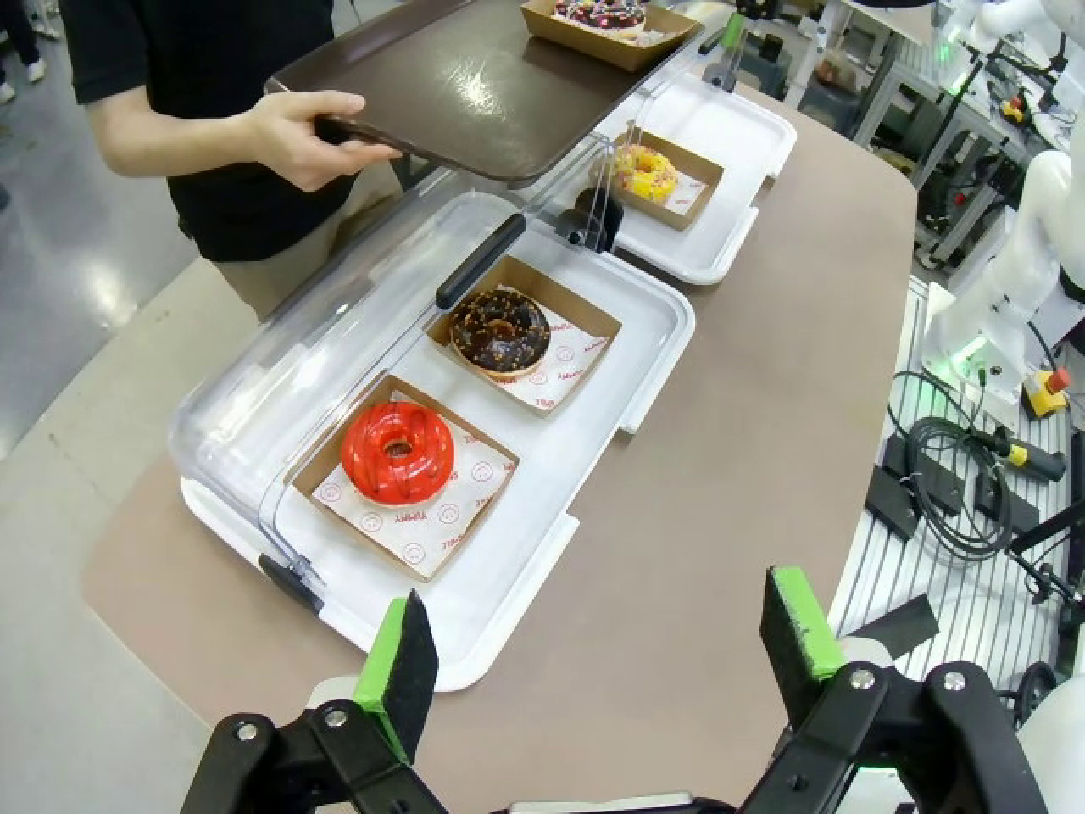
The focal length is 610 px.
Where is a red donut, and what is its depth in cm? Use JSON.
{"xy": [397, 445], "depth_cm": 49.6}
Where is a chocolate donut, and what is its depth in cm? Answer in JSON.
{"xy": [499, 326], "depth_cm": 56.9}
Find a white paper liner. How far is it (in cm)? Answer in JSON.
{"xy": [419, 535], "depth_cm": 48.4}
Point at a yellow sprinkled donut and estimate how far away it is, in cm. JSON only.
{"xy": [646, 173], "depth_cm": 71.1}
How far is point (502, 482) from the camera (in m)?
0.513
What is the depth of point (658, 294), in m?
0.626
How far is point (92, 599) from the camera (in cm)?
41.4
